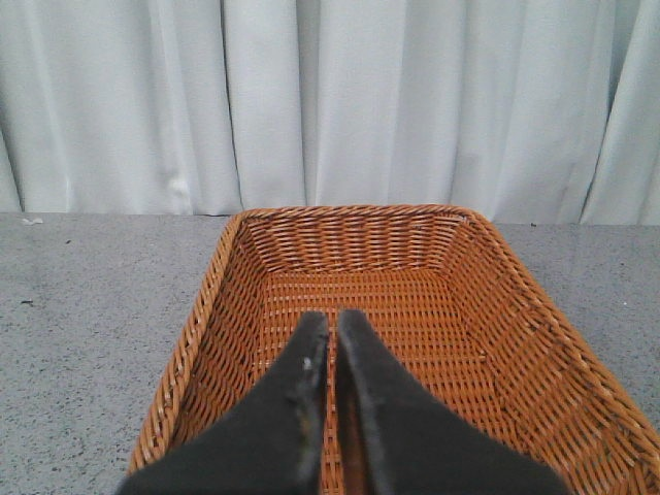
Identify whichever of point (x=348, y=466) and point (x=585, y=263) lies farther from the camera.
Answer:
point (x=585, y=263)
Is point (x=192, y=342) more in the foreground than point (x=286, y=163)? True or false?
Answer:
True
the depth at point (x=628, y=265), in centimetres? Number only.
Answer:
54.4
